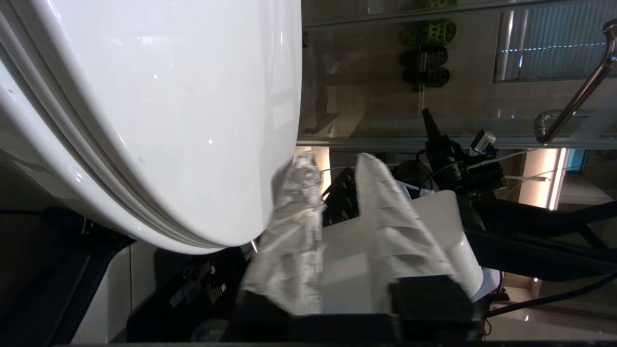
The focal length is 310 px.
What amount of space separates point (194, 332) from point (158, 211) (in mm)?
327

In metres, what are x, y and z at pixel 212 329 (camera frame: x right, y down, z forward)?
(-0.144, 0.226, 0.470)

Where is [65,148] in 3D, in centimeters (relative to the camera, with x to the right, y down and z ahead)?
(-14.9, -1.9, 19.1)

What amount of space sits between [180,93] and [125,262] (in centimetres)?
30.1

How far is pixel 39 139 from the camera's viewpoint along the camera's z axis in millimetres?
180

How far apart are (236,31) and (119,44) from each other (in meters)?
0.140

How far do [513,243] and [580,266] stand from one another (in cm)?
6.5

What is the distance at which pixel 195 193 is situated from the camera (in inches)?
10.28

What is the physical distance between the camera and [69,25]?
6.22 inches

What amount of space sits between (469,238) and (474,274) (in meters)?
0.038

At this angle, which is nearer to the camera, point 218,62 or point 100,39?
point 100,39

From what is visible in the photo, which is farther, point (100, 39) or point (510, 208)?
point (510, 208)

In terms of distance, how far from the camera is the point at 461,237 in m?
0.322

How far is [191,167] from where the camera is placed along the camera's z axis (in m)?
0.254

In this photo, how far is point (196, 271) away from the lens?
0.551 meters

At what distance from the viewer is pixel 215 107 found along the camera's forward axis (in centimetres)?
27.8

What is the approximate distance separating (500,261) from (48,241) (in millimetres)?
613

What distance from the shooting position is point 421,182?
659 millimetres

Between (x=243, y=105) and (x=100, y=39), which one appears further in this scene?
(x=243, y=105)

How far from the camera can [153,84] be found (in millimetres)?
212

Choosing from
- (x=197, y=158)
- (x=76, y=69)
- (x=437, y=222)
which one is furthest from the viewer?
(x=437, y=222)

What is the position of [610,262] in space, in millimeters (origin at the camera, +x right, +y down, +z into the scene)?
(296, 81, 302)

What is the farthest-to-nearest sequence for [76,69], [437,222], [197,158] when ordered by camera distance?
[437,222]
[197,158]
[76,69]
